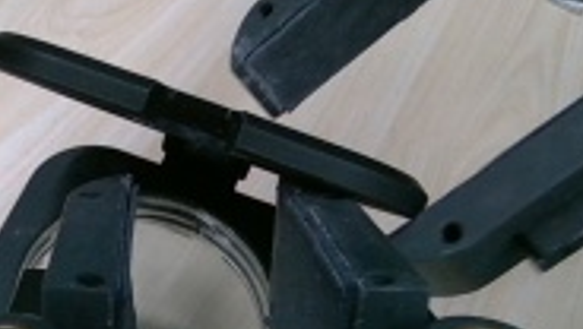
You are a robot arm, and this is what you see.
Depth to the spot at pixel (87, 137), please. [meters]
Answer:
Around 0.268 meters
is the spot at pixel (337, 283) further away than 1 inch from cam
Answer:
Yes
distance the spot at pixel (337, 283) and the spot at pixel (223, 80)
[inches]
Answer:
Around 9.2 inches
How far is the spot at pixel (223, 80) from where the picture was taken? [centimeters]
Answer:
Around 31.0 centimeters
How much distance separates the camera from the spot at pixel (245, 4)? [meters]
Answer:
Around 0.345 meters
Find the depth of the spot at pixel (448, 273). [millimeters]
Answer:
Around 116 millimeters
